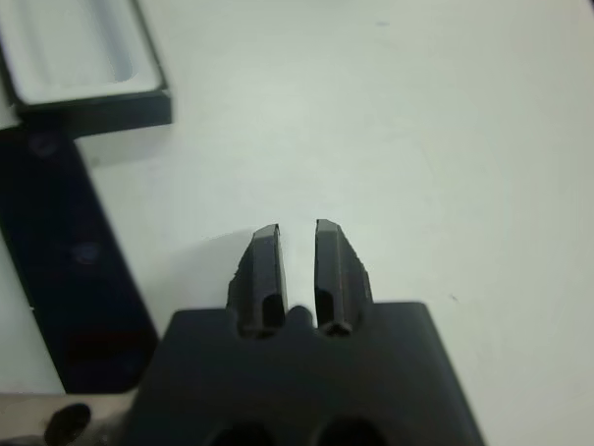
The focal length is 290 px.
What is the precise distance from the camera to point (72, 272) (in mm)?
102

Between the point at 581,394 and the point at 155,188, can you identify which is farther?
the point at 581,394

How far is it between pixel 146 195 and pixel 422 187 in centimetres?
14.7

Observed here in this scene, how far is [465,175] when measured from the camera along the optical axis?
0.192m

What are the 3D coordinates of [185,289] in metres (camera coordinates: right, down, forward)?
(-0.045, 0.027, 0.116)

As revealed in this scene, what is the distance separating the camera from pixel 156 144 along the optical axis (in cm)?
12.4

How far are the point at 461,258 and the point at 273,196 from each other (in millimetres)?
123

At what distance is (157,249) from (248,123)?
70mm

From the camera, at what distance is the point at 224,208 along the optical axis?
0.129 metres

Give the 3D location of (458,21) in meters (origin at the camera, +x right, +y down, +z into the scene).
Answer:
(0.122, -0.152, 0.223)

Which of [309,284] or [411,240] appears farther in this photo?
[411,240]

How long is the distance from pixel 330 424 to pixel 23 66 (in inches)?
5.12

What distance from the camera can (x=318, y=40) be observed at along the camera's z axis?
16.8cm

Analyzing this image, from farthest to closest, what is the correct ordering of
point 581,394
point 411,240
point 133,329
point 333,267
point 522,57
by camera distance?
1. point 522,57
2. point 581,394
3. point 411,240
4. point 133,329
5. point 333,267

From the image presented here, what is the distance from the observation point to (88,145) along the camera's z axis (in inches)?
4.51

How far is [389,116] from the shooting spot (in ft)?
0.578

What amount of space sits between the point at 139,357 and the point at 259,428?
8.2cm

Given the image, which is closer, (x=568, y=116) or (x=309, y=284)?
(x=309, y=284)

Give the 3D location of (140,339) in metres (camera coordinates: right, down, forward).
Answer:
(-0.057, 0.042, 0.105)

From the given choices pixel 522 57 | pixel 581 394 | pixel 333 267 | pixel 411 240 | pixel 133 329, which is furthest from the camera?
pixel 522 57

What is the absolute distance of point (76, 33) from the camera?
0.382ft

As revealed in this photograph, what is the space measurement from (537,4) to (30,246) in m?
0.439

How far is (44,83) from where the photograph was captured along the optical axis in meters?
0.109
